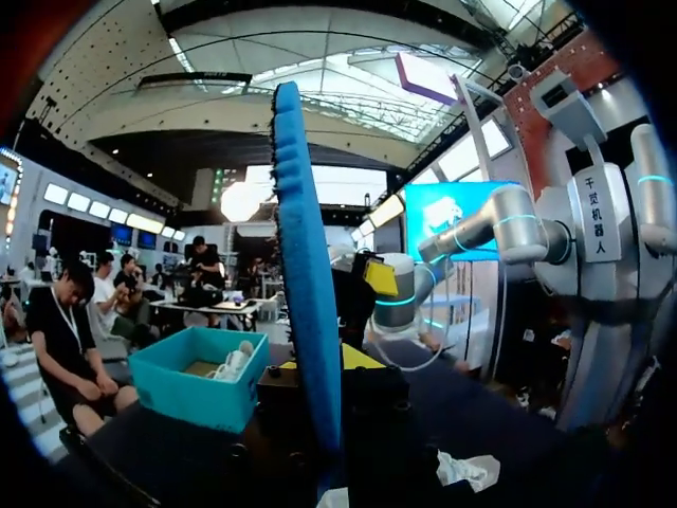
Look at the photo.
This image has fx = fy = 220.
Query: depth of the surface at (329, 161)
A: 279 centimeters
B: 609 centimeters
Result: B
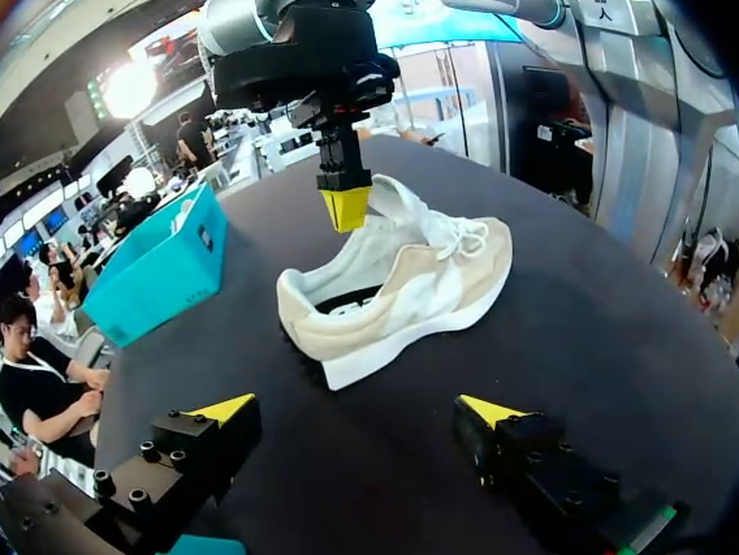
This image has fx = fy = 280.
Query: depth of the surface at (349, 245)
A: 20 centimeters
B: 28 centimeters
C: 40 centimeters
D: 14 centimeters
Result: B
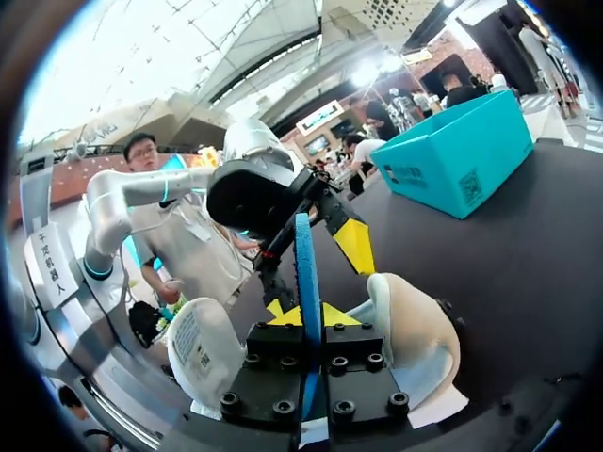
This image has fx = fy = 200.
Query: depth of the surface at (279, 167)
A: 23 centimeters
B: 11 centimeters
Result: A
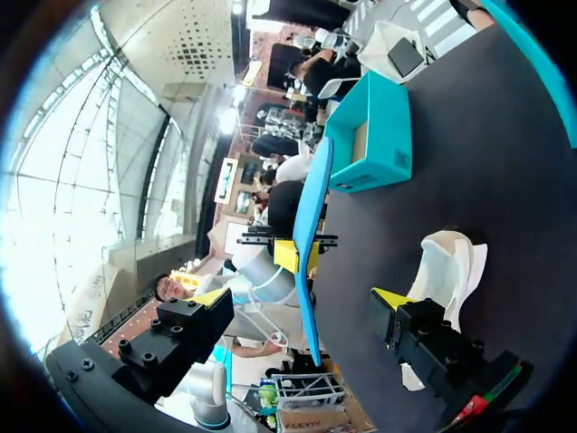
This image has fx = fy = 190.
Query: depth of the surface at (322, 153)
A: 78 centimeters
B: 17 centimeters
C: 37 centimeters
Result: B
